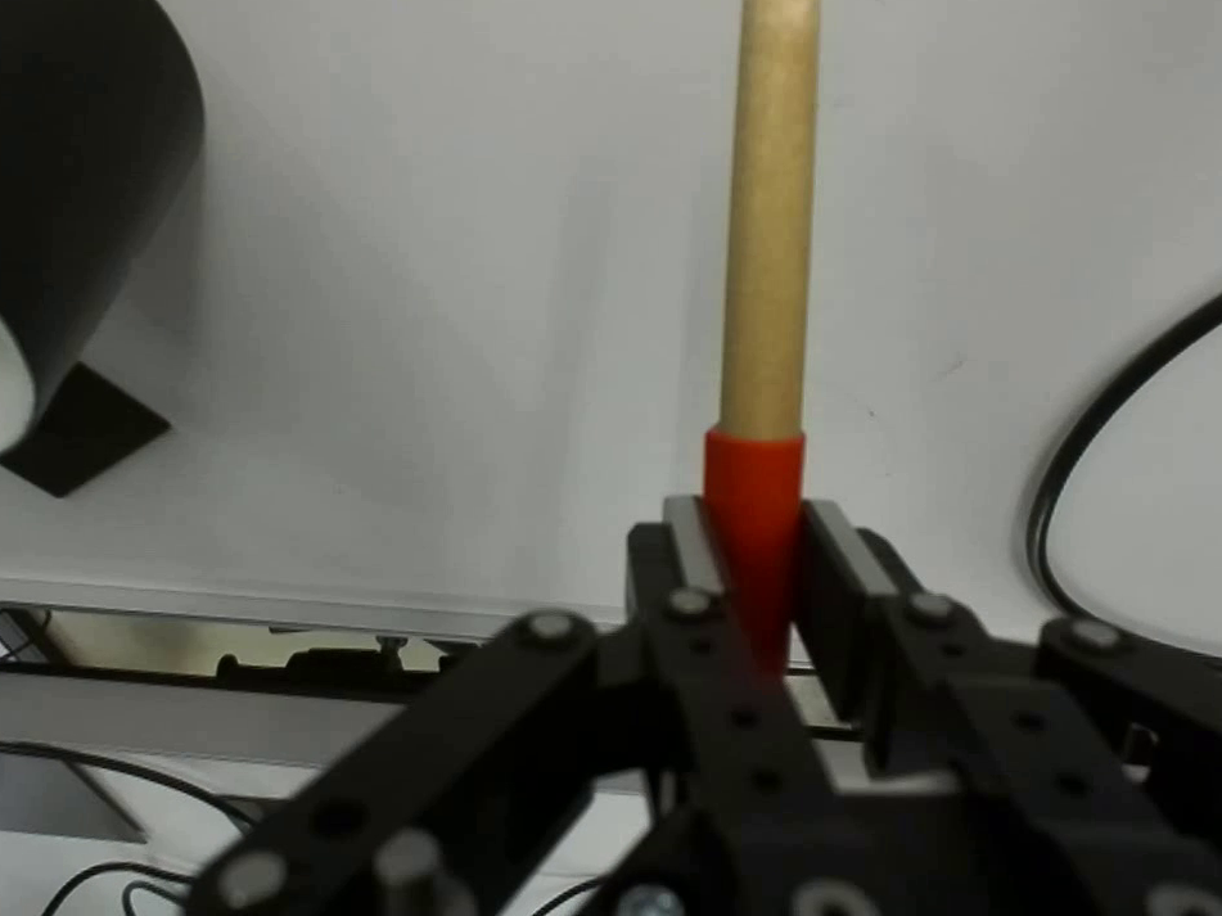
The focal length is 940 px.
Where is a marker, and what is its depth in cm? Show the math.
Pixel: (765, 330)
Opposite edges: (724, 328), (805, 333)
Size in the image = √((805 − 724)² + (333 − 328)²) = 81 px
Real size ≈ 1.3 cm
Depth = focal length × real size / size in the image = 940 × 1.3 / 81 = 15.1 cm
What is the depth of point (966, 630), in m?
0.123
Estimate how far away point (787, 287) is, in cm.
15.5
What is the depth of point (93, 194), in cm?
21.2
